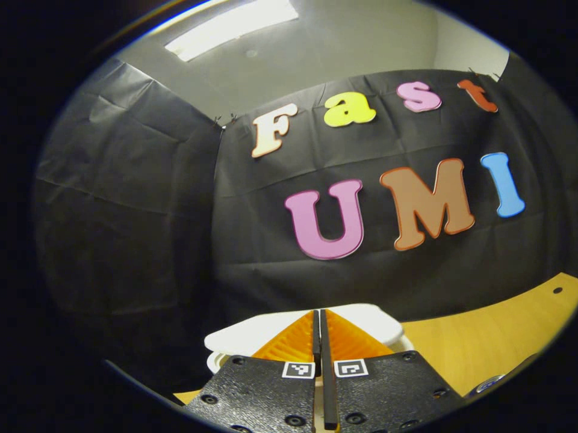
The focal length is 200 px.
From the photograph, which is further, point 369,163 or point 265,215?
point 265,215

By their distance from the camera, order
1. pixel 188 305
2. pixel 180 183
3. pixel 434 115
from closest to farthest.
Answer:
1. pixel 434 115
2. pixel 188 305
3. pixel 180 183

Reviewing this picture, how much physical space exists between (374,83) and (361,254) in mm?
866

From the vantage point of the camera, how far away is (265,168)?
33.51 inches

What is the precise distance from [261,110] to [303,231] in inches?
31.58

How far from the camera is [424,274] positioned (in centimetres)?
50.2

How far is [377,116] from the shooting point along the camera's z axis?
1.982 ft

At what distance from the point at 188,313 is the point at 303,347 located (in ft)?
2.637

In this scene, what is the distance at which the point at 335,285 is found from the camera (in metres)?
0.654

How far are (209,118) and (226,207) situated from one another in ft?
2.007

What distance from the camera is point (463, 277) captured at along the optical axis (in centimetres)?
41.9

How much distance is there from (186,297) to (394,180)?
960 mm

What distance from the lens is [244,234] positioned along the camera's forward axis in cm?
85.0

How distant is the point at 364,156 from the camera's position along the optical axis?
0.628 metres

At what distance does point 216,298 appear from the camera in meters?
0.814

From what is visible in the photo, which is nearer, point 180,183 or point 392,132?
point 392,132

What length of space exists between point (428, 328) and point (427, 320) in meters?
0.063

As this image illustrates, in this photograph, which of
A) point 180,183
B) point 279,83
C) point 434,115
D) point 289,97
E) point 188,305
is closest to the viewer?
point 434,115

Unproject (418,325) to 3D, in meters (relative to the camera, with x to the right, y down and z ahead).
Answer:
(0.429, 0.437, 0.442)

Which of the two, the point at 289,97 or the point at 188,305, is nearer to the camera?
the point at 188,305

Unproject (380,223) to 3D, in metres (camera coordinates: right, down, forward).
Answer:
(0.308, 0.027, 0.588)

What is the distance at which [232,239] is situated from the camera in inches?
34.07

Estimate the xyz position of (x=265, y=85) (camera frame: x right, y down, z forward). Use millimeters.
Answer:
(-299, -1484, 1482)
